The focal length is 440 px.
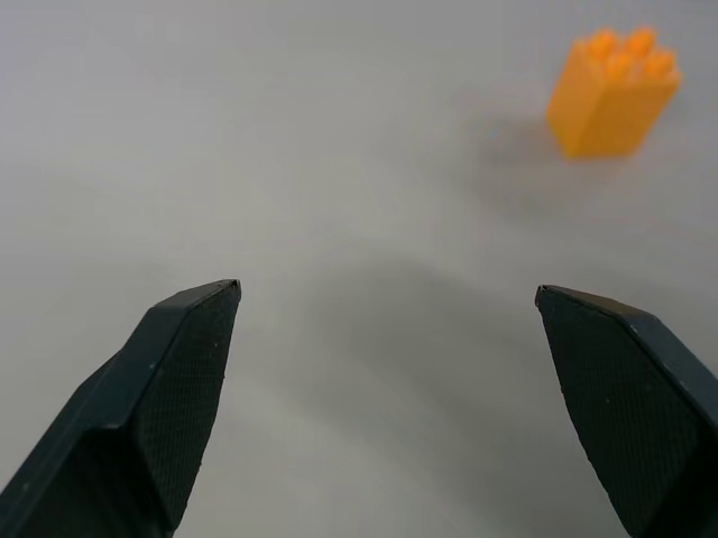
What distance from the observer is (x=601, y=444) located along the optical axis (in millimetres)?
76

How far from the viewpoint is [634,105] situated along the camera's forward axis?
17.3 cm

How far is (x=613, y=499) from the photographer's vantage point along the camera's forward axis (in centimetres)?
7.3

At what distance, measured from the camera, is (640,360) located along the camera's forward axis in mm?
67

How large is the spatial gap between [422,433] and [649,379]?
0.062 m

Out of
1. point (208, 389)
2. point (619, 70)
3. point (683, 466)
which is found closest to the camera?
point (683, 466)

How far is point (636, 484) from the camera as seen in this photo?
68 millimetres

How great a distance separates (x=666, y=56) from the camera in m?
0.169

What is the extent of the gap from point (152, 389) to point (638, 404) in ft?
0.236

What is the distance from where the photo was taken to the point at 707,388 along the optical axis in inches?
2.39

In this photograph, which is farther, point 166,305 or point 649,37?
point 649,37

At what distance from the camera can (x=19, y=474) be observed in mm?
54

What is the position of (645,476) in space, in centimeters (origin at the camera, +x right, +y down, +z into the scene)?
(4.3, 3.1, 6.6)

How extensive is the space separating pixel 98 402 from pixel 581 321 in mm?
82

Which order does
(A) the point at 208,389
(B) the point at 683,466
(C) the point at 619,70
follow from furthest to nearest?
(C) the point at 619,70, (A) the point at 208,389, (B) the point at 683,466

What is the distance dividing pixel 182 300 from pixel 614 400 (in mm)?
76

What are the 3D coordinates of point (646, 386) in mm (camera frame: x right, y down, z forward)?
(43, 17, 65)

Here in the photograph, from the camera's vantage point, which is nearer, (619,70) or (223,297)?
(223,297)

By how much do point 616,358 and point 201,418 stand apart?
0.072 m

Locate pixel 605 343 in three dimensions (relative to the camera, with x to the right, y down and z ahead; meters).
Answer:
(0.043, 0.013, 0.076)

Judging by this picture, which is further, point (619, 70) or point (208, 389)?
point (619, 70)

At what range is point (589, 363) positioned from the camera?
0.081m
